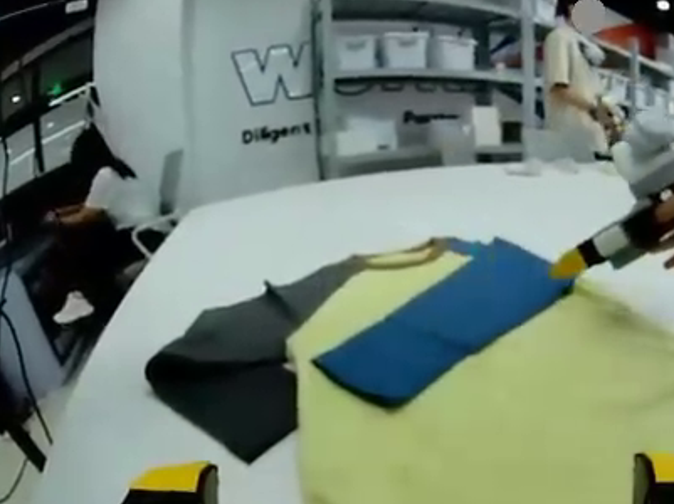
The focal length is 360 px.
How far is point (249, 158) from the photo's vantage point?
2635 millimetres

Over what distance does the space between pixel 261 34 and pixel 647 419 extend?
2.959 metres

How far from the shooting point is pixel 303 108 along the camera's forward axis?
2618 millimetres

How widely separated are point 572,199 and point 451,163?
135.1cm

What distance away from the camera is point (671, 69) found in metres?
2.622

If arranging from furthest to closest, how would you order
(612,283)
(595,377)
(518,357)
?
(612,283) > (518,357) > (595,377)

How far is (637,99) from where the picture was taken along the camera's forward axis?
96.48 inches

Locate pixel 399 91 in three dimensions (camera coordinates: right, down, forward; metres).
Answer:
(0.446, -1.338, 2.727)

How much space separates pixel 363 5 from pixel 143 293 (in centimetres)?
242.3

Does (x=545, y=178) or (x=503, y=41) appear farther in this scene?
(x=503, y=41)

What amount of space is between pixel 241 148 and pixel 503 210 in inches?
91.91

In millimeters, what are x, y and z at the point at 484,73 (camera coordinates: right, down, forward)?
(956, -1308, 2156)

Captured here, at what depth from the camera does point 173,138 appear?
2180 mm

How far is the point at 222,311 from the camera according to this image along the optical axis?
15.99 inches

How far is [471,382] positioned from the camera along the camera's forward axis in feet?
0.789

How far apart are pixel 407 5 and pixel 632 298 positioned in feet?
8.466

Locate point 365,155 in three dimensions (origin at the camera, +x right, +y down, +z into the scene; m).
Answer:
(0.161, -0.613, 2.213)

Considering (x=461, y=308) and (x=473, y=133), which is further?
(x=473, y=133)

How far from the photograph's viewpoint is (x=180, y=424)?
247 mm

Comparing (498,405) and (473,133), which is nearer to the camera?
(498,405)

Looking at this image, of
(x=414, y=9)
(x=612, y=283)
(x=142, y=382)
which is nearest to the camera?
(x=142, y=382)

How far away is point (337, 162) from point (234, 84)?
1.116 m

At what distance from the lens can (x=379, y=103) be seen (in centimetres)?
273.2
